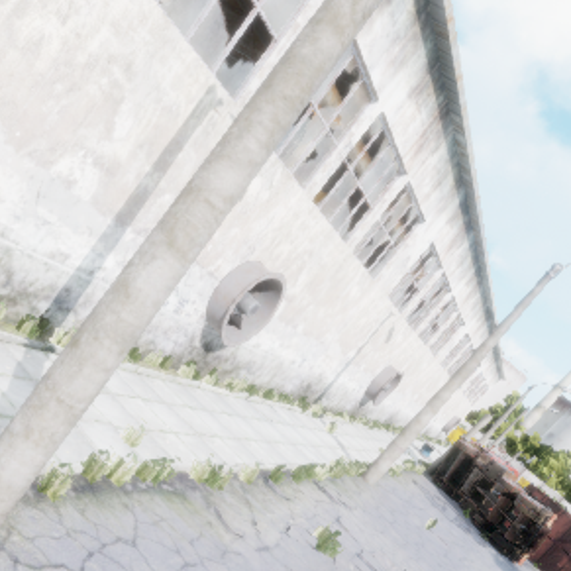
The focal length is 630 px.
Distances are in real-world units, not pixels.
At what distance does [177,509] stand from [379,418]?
31.2 meters

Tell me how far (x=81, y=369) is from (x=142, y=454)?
4771 millimetres

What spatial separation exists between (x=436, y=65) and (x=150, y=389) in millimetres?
10575

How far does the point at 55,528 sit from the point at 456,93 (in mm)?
15280

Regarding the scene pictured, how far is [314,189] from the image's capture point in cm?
1583

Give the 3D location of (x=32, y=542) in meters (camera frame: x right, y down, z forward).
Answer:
(-2.48, 2.52, 5.61)

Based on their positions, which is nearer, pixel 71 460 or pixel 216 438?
pixel 71 460

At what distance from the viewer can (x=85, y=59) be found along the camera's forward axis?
29.3 ft

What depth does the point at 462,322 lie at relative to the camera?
39.1m

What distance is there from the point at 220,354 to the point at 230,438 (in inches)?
151

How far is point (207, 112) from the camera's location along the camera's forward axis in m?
11.4

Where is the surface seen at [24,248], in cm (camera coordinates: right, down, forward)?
(-419, -55, 984)

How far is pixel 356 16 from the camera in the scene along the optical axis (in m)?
5.23

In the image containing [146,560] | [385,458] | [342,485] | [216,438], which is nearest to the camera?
[146,560]

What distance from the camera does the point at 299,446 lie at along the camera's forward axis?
17963 mm

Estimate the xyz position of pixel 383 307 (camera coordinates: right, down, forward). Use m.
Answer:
(3.75, 1.05, 25.44)

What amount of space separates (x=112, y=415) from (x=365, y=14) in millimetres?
7245

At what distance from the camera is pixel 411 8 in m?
14.5

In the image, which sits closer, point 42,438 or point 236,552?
point 42,438

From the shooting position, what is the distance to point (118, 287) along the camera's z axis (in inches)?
205

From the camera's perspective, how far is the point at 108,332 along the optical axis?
203 inches

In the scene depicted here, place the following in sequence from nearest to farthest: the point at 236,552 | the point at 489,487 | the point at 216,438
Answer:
the point at 236,552 → the point at 216,438 → the point at 489,487

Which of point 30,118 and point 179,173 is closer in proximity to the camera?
point 30,118
